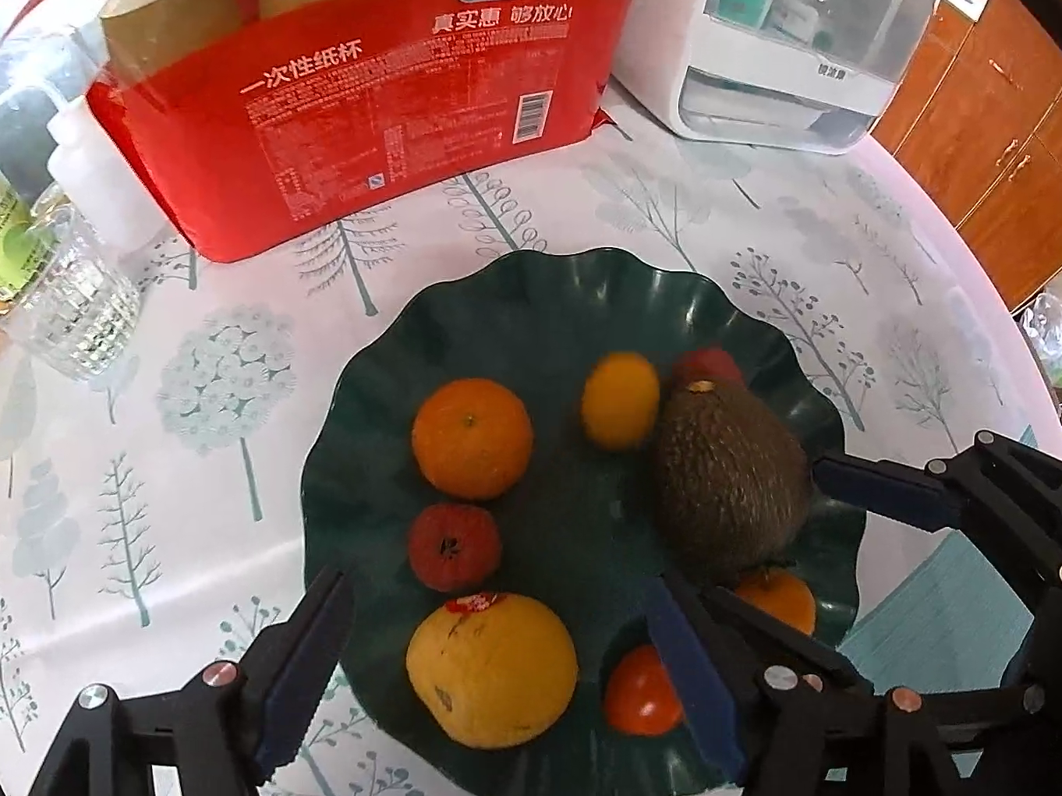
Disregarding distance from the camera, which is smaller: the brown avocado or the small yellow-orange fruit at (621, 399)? the small yellow-orange fruit
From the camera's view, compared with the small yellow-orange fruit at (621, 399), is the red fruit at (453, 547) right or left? left
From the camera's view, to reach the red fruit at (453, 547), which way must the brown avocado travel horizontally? left
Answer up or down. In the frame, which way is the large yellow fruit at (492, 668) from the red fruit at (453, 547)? down
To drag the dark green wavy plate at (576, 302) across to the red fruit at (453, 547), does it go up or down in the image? down
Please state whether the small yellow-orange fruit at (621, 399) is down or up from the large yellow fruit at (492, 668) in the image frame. up
